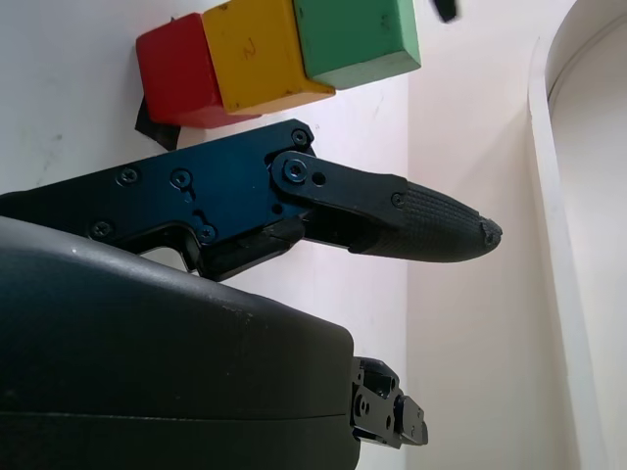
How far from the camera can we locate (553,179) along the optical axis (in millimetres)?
659

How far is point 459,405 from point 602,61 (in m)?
0.89

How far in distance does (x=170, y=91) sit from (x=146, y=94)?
0.059ft

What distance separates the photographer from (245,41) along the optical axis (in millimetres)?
186

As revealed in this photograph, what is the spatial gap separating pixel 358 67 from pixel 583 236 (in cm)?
76.0

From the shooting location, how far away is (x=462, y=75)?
91.8 cm

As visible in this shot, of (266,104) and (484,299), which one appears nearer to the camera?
(266,104)

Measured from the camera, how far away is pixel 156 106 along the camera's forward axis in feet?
0.70

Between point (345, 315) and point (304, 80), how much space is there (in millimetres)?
313

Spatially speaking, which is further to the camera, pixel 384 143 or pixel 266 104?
pixel 384 143

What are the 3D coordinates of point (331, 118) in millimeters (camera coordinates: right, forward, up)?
(12, 462, 140)

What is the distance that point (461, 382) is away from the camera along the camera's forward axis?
2.147 feet

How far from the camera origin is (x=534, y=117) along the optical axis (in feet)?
2.38

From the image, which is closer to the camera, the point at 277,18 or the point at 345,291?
the point at 277,18

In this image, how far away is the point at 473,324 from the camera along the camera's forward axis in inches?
26.95

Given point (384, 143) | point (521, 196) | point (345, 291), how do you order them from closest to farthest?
point (345, 291) < point (384, 143) < point (521, 196)

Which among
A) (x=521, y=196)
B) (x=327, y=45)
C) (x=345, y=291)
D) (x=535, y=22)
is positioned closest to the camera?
(x=327, y=45)

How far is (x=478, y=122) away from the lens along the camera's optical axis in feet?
2.82

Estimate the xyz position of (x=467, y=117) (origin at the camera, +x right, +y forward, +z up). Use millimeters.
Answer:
(332, 872, 271)

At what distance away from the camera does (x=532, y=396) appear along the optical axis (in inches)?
24.30

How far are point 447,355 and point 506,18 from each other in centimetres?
83.3

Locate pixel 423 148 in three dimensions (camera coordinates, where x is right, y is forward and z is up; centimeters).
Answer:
(23.0, 86.7, 19.8)

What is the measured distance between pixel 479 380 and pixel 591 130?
627mm
